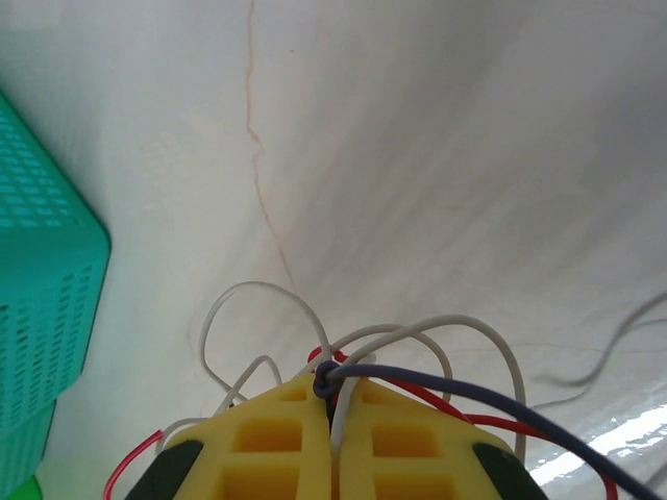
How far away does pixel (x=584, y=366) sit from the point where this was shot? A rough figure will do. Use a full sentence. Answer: In this image, the depth of pixel (x=584, y=366) is roughly 13 cm.
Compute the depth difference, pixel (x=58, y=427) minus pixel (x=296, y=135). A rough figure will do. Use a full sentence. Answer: The additional distance from the camera to pixel (x=58, y=427), beyond pixel (x=296, y=135), is 29 cm.
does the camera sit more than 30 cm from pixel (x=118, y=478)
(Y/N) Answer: Y.
